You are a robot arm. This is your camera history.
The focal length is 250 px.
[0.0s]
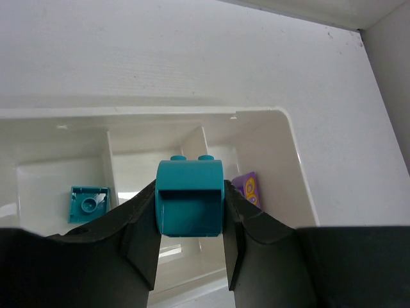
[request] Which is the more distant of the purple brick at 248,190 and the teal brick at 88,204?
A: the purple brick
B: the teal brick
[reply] A
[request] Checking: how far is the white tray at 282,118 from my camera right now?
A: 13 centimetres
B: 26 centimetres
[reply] B
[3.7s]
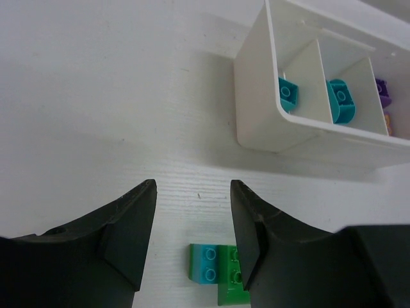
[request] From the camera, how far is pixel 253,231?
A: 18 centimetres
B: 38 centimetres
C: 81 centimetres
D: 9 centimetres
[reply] D
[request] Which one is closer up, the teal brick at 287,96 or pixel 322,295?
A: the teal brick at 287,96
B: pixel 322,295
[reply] B
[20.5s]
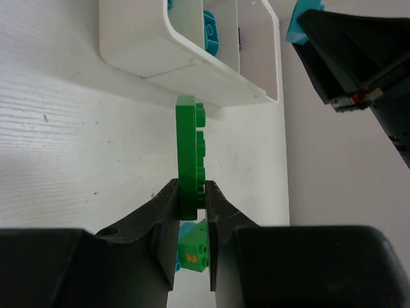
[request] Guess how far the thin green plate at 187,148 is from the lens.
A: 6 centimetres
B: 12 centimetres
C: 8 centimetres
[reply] B
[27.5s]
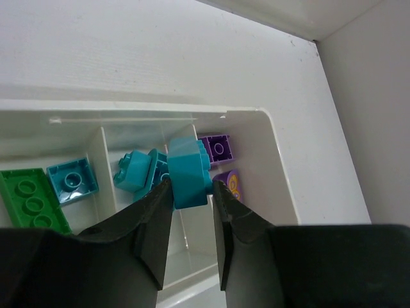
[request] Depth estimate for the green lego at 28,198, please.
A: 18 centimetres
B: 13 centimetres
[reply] A
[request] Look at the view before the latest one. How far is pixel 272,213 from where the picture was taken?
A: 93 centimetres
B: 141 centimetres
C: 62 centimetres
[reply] C
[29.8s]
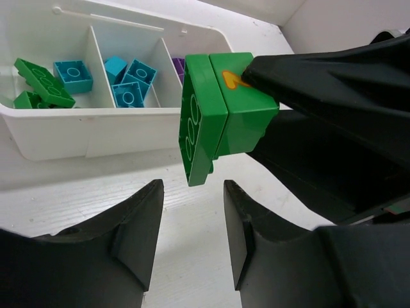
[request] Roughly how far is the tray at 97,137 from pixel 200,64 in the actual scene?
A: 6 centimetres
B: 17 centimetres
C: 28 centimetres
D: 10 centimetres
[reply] B
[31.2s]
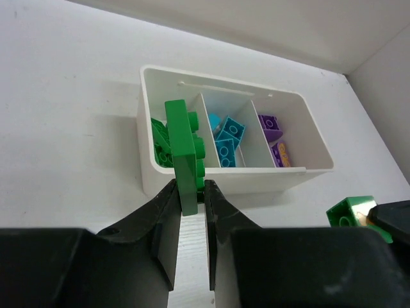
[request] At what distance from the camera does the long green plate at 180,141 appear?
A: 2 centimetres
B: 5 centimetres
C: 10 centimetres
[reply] C
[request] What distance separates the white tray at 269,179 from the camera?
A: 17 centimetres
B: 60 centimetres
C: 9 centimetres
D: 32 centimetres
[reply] D
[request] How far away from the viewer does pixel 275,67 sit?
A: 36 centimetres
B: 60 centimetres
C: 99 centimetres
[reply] B
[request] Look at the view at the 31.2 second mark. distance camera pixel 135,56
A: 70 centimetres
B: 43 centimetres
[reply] B
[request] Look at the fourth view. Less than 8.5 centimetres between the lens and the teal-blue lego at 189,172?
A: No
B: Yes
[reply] A
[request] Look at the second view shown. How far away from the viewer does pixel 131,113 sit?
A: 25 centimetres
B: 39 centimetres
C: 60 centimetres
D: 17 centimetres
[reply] A
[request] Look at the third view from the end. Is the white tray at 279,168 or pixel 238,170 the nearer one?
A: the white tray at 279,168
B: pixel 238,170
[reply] A
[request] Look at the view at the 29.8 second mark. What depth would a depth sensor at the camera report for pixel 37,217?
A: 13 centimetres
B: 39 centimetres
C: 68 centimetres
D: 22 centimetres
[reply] D
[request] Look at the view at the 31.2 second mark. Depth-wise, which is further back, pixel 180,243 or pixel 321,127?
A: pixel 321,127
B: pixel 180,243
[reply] A
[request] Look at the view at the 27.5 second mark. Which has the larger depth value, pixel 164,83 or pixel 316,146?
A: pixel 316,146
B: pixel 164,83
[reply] A
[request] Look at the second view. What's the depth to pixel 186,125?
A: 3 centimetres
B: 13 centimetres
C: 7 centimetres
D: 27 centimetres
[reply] D
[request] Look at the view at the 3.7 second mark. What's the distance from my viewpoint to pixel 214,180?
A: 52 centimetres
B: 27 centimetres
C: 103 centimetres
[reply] B
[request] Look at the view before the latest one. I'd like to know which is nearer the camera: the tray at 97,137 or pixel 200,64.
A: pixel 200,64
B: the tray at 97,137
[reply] A
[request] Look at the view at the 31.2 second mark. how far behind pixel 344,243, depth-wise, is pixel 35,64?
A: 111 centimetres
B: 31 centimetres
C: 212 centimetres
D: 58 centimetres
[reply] B
